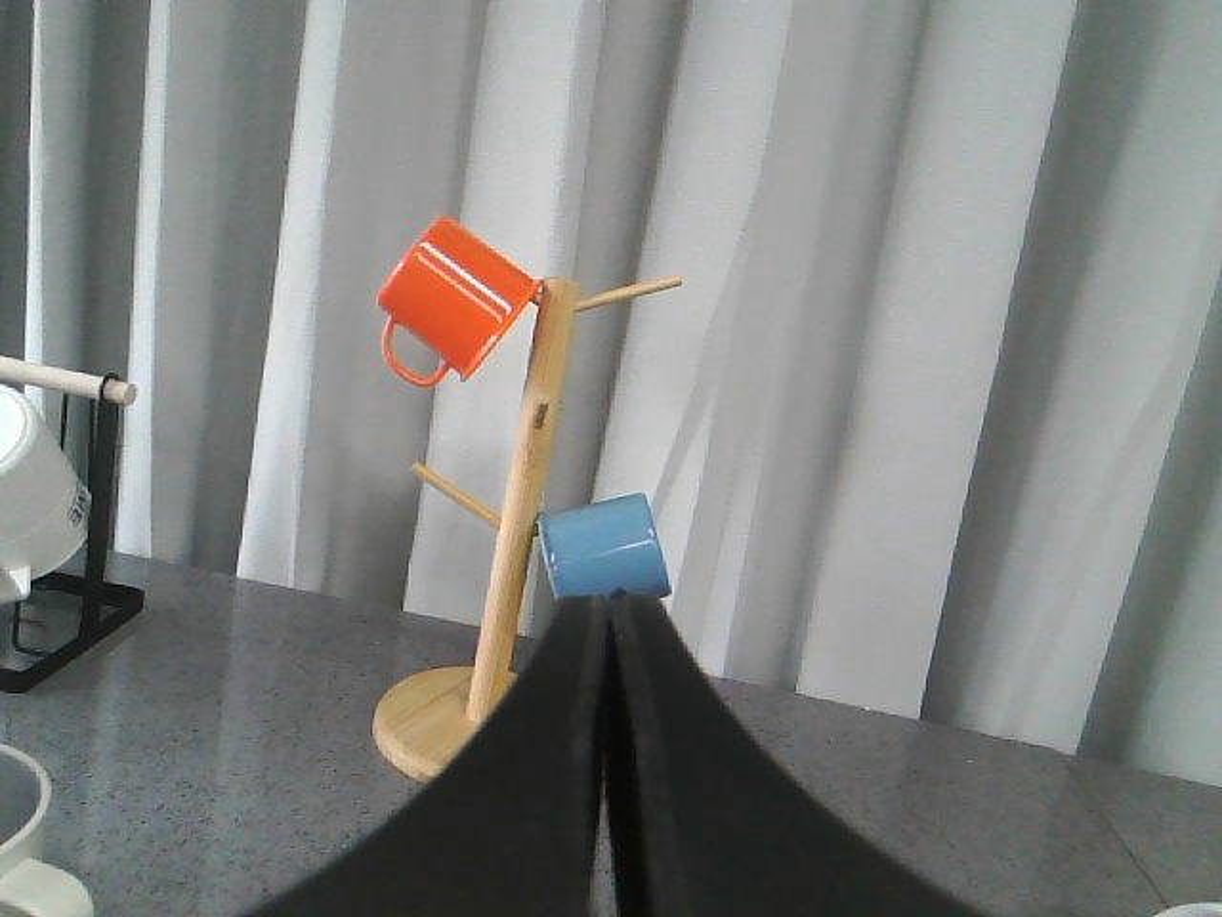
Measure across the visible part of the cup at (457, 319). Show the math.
Physical size ≈ 6.6 cm
Endpoints: (394, 272), (492, 346)
Apparent size = √((492 − 394)² + (346 − 272)²) = 123 px
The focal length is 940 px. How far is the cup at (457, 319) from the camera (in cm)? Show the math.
Depth = focal length × physical size / apparent size = 940 × 6.6 / 123 = 50.4 cm
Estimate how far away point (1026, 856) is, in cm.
57.9
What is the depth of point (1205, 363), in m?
0.668
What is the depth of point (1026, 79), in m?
0.611
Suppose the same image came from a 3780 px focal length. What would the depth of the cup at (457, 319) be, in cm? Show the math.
Depth = focal length × physical size / apparent size = 3780 × 6.6 / 123 = 202.8 cm
